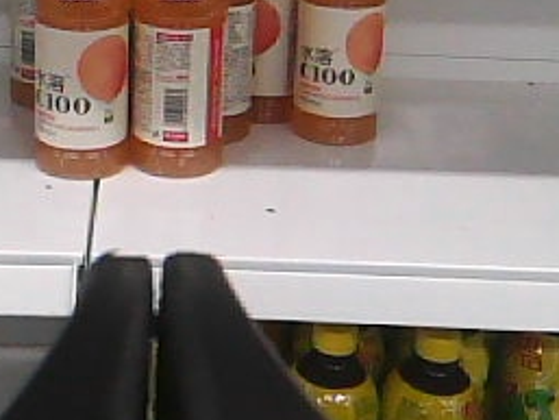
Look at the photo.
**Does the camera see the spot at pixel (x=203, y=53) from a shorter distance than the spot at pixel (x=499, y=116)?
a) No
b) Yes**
b

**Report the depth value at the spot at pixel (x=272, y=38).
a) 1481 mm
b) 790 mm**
b

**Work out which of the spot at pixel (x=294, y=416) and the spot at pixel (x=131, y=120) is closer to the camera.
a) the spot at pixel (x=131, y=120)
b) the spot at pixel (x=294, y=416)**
b

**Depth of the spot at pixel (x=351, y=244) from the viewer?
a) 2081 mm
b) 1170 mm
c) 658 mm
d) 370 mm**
c

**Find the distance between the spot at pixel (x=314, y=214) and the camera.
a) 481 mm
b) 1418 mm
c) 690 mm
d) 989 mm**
c

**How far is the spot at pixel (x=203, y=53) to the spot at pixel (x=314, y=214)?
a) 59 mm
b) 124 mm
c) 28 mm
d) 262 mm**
b

